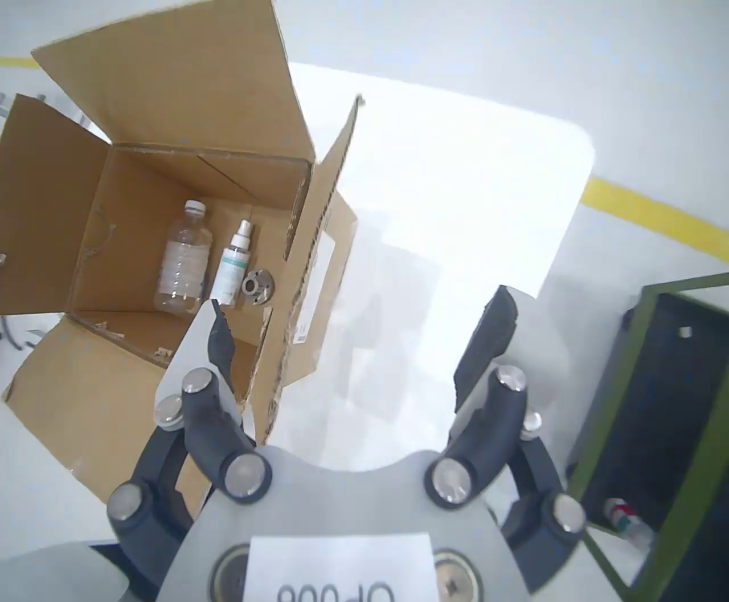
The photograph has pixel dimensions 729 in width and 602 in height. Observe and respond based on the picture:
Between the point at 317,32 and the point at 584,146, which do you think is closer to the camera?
the point at 584,146

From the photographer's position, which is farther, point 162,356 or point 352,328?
point 352,328

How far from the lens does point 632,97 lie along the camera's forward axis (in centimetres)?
84.0

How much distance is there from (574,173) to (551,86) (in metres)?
0.941

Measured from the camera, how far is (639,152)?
82.3 centimetres

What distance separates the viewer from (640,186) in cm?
81.4

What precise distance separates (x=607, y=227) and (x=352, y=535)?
1155 mm

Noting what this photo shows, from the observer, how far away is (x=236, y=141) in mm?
262

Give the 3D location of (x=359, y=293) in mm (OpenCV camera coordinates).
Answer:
(3, 8, 392)

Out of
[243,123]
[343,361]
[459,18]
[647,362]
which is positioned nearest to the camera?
[243,123]

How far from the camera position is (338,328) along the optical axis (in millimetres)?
396

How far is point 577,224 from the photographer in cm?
85.4

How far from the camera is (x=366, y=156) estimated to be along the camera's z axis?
1.322 ft

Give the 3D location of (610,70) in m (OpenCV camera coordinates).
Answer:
(0.921, -0.781, 0.867)

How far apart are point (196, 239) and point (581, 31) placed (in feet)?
4.928

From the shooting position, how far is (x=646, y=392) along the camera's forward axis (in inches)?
25.56

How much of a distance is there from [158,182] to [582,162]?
0.586 meters

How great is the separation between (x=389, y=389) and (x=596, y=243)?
0.915 meters

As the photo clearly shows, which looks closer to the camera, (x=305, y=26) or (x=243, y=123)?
(x=243, y=123)

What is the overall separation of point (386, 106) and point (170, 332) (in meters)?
0.461

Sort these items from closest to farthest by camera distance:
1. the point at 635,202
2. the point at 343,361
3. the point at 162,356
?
the point at 162,356 < the point at 343,361 < the point at 635,202

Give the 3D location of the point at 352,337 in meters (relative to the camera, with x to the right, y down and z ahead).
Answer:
(-0.007, 0.071, 0.389)

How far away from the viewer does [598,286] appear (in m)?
0.820
